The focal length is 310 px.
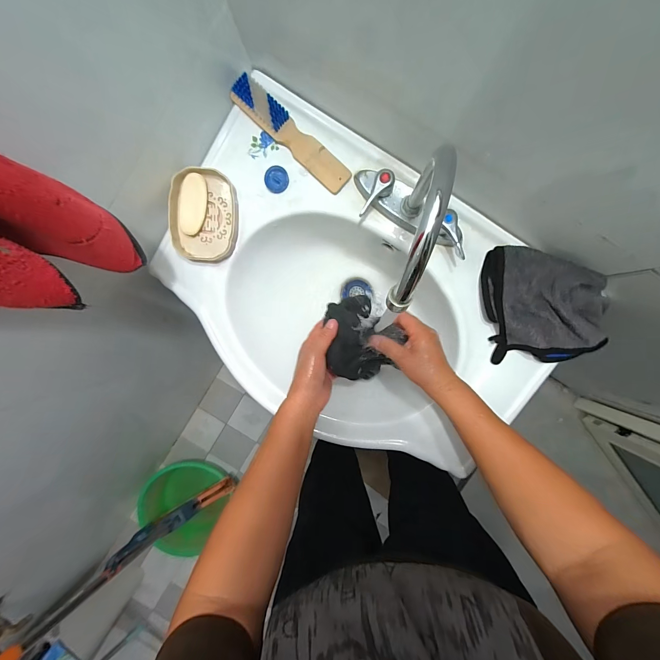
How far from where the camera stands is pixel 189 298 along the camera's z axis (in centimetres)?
50.0

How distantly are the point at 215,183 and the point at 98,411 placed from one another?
0.825 metres

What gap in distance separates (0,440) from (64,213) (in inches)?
28.20

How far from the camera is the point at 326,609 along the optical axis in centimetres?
25.2

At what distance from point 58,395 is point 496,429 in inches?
38.14

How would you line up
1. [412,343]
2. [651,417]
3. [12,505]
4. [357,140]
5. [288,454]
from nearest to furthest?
[288,454] → [412,343] → [357,140] → [12,505] → [651,417]

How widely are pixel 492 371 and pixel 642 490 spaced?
1.201 metres

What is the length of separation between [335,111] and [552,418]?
50.83 inches

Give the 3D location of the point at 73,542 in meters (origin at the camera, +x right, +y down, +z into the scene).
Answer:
(-0.821, 0.680, 0.992)

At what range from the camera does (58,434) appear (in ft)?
2.676

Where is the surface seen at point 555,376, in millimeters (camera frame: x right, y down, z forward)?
(866, 177, 1189)

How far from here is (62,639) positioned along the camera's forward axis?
1.009 m

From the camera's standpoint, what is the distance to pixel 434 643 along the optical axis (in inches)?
8.59

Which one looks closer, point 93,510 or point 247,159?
point 247,159

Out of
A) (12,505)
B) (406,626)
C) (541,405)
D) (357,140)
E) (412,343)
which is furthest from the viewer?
(541,405)

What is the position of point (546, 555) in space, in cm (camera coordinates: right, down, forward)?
(20.7, 21.5, 29.5)

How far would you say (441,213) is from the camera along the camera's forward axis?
0.243m

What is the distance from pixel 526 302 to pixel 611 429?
1048mm

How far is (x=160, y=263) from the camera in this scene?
0.495 m

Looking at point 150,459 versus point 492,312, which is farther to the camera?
point 150,459

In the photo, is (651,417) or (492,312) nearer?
(492,312)

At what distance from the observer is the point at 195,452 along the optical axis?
1.311 m

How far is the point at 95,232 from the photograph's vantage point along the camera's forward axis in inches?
11.38
